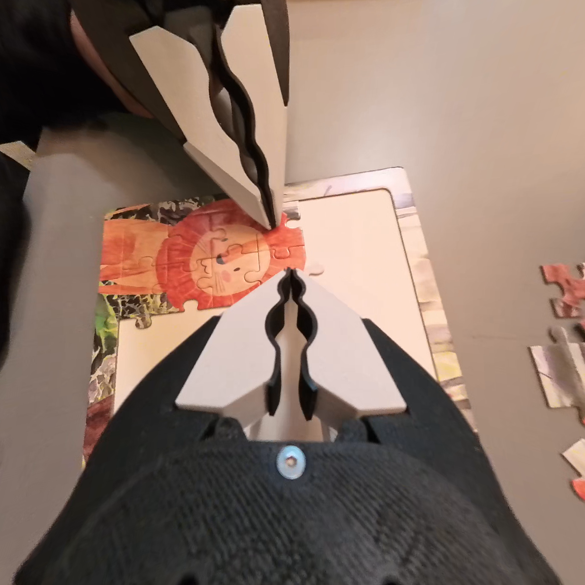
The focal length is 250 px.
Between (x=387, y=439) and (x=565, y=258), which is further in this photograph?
(x=565, y=258)

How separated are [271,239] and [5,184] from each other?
0.193 m

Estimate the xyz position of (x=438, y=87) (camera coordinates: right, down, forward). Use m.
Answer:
(0.110, -0.155, 0.185)

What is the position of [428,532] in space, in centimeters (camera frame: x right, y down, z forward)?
(2.3, 4.0, 4.1)

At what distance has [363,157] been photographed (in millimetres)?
175

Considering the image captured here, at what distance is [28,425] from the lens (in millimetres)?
146

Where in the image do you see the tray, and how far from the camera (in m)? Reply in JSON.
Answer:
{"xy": [424, 285], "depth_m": 0.149}

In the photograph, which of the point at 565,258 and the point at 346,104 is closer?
the point at 565,258

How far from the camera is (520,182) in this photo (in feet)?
0.528

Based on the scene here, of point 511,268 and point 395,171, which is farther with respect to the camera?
point 395,171

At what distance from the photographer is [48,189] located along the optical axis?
0.189 metres

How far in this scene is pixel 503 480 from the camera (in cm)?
12.2

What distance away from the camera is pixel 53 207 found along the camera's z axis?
18.5 centimetres

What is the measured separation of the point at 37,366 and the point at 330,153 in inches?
9.46

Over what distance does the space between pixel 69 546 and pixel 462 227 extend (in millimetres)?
205

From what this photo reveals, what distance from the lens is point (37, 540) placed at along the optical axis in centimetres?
13.0

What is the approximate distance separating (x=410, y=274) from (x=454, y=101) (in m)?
0.141

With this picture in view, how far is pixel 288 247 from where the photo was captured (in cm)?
16.2
